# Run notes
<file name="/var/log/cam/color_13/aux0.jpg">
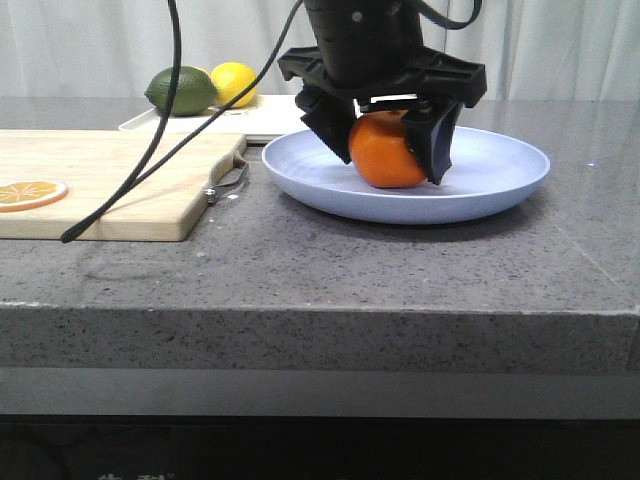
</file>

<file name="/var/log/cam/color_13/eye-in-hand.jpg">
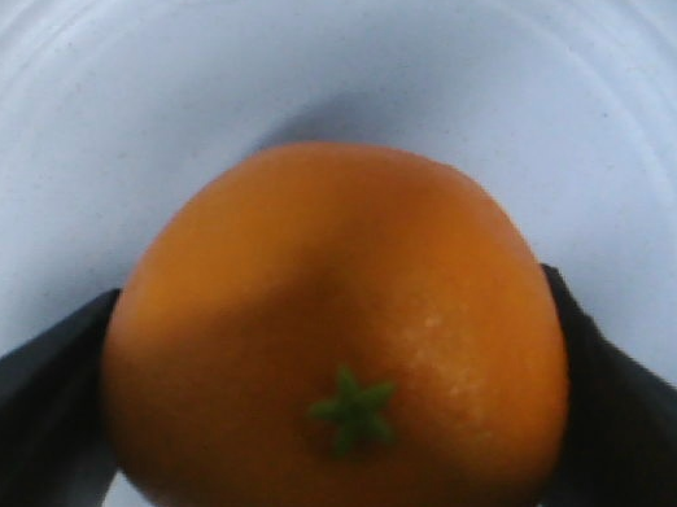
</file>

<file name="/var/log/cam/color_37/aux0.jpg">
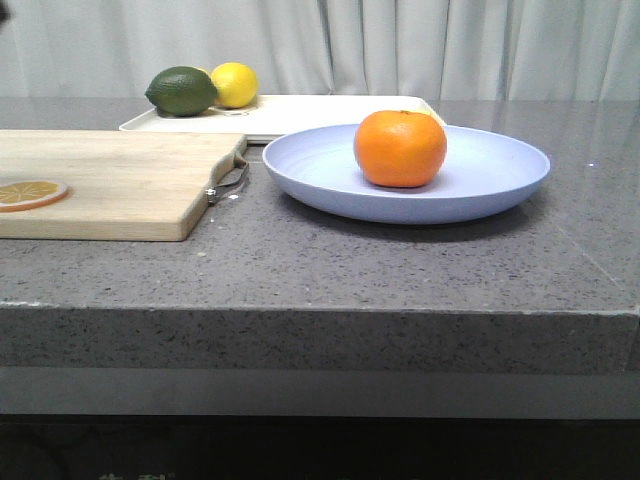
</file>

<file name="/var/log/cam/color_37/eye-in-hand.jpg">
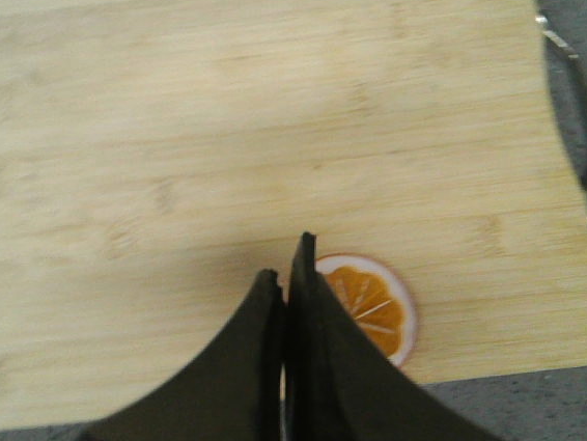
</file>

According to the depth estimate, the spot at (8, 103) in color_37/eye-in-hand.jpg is 25.3 cm from the camera.
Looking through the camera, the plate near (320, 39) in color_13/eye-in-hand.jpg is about 14.7 cm away.
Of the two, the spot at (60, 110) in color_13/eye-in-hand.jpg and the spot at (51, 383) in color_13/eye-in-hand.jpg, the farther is the spot at (60, 110) in color_13/eye-in-hand.jpg.
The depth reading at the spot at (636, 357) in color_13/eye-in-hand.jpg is 14.7 cm.
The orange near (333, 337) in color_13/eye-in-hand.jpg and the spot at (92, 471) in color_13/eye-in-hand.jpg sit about 4.6 cm from each other.
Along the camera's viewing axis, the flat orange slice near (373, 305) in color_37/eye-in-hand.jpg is 23.6 cm out.
